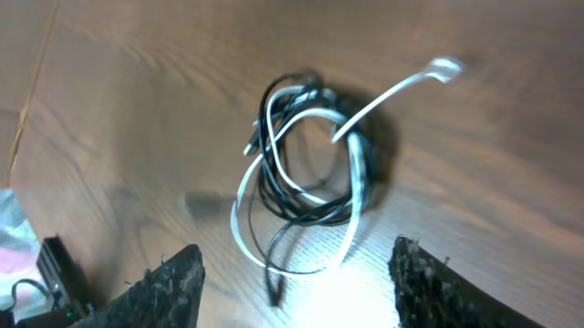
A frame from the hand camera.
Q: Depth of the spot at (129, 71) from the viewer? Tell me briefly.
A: The distance between the lens and the spot at (129, 71) is 0.482 metres.
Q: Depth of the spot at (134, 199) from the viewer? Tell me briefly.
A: The distance between the lens and the spot at (134, 199) is 0.438 metres.
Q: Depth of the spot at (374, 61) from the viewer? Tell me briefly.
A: The distance between the lens and the spot at (374, 61) is 0.252 metres.
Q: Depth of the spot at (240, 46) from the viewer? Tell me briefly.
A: The distance between the lens and the spot at (240, 46) is 0.344 metres.
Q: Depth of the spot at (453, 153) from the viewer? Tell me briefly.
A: The distance between the lens and the spot at (453, 153) is 0.213 metres.
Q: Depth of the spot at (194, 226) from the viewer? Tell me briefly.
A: The distance between the lens and the spot at (194, 226) is 0.359 metres.
